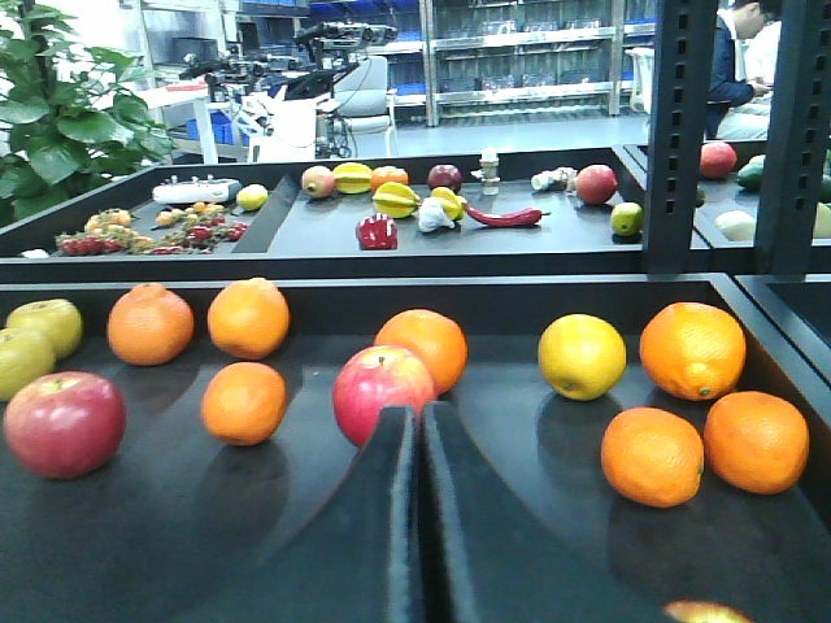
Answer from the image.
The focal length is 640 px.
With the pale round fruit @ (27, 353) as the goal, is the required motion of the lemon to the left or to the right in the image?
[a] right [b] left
b
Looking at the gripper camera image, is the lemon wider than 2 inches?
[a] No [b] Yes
b
